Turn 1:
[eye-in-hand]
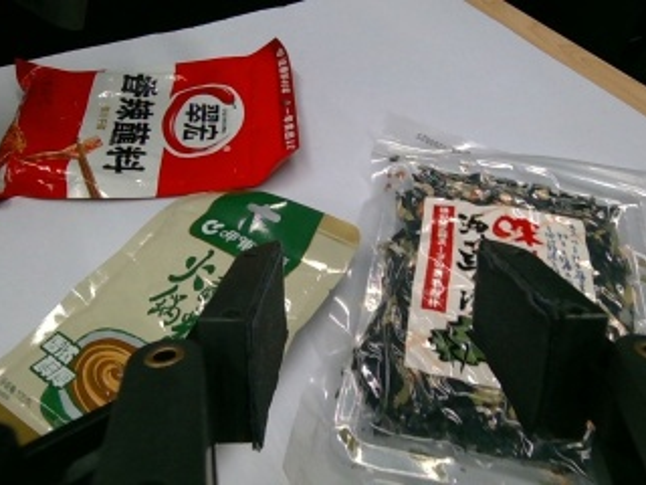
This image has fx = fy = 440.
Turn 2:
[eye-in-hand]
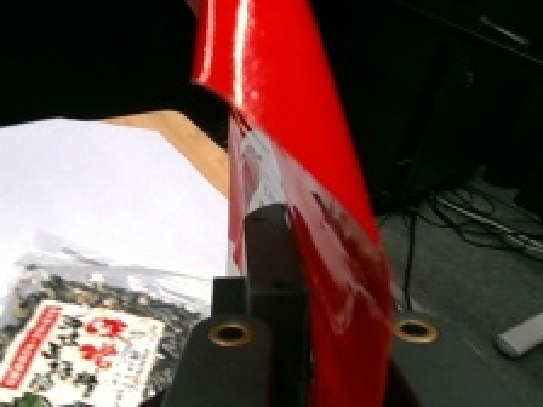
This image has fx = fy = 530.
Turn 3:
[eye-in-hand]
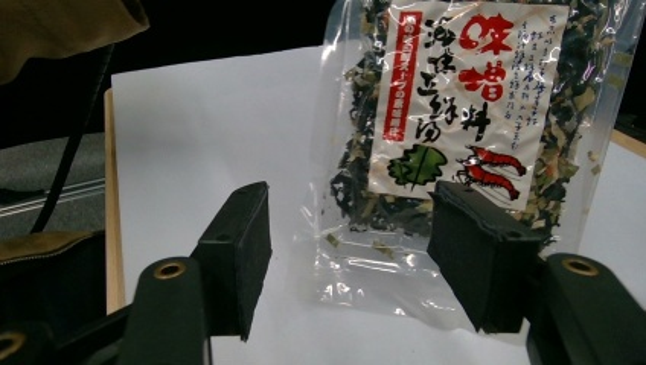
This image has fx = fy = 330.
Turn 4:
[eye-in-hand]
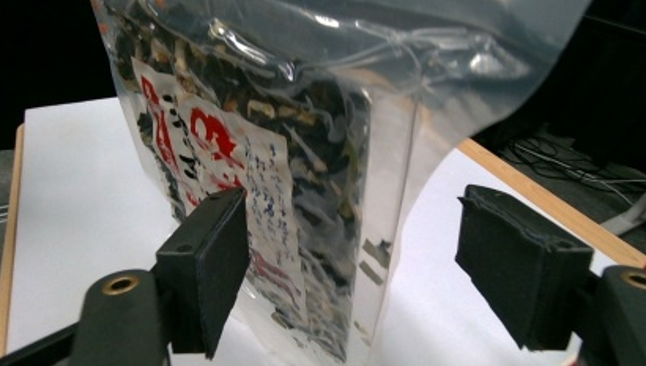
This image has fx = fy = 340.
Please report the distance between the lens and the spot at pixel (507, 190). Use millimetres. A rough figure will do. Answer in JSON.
{"answer_mm": 424}
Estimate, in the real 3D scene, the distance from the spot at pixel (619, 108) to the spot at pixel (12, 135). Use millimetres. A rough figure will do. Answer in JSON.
{"answer_mm": 2528}
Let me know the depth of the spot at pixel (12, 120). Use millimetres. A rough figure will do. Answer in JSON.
{"answer_mm": 1088}
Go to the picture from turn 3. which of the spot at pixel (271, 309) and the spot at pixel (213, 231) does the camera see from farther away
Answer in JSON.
{"answer": "spot at pixel (271, 309)"}
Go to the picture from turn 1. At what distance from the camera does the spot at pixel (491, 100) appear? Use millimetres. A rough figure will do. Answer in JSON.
{"answer_mm": 369}
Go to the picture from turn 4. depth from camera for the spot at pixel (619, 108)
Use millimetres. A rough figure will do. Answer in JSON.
{"answer_mm": 1650}
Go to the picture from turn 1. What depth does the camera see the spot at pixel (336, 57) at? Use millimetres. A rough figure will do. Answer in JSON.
{"answer_mm": 409}
